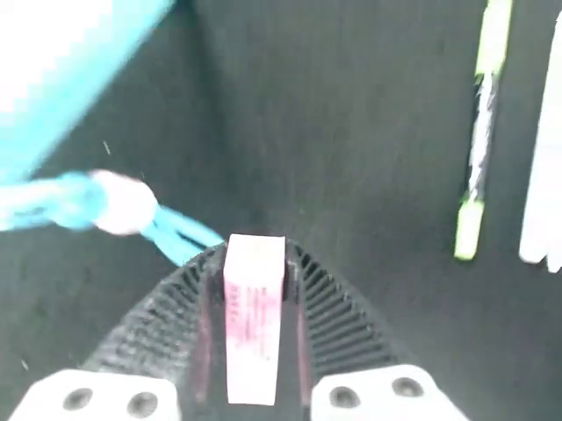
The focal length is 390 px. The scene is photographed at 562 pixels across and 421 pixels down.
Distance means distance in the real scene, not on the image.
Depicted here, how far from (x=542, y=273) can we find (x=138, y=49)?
256 mm

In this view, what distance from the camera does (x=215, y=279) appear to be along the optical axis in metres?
0.11

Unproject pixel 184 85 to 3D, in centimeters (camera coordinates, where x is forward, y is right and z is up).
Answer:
(22.7, -5.9, 7.2)

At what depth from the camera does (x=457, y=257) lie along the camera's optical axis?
21.2 cm

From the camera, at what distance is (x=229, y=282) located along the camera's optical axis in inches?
4.47

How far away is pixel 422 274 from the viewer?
21.1cm

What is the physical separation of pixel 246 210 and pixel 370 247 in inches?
2.77

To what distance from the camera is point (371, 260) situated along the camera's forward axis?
0.698 feet

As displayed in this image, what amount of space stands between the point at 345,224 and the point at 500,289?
0.09 meters

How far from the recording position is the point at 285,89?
0.737ft

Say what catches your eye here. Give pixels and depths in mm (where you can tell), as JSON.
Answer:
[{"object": "strap", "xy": [61, 203]}, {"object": "green pen", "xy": [479, 149], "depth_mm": 217}, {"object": "pink-and-white eraser", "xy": [255, 309], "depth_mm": 119}, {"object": "pink bead", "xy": [123, 201]}]

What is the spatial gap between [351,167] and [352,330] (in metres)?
0.14

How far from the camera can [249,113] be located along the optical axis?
0.735 ft

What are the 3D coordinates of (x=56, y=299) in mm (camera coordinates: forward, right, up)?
(215, -125, -48)

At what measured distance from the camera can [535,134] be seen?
0.711ft
